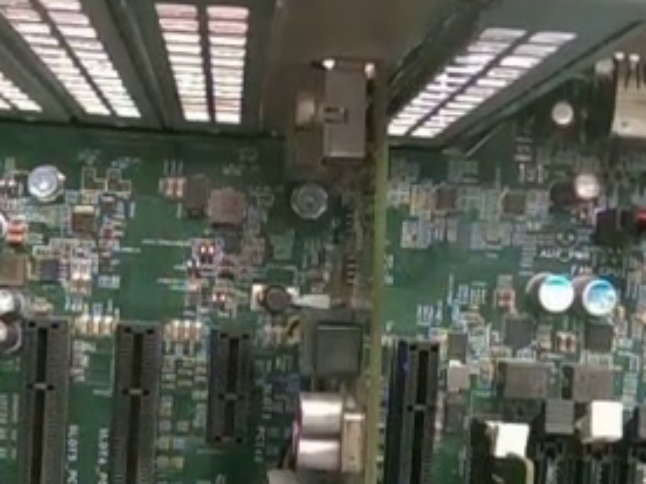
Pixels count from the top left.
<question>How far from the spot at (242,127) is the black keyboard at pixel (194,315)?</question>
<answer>can't see any black keyboard</answer>
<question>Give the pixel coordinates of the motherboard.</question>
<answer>(111,244)</answer>
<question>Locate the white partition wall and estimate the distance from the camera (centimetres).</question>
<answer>not in frame</answer>
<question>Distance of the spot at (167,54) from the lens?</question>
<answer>13.7cm</answer>
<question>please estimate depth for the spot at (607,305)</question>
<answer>20.7cm</answer>
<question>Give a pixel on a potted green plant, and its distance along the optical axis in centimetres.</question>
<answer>not in this picture</answer>
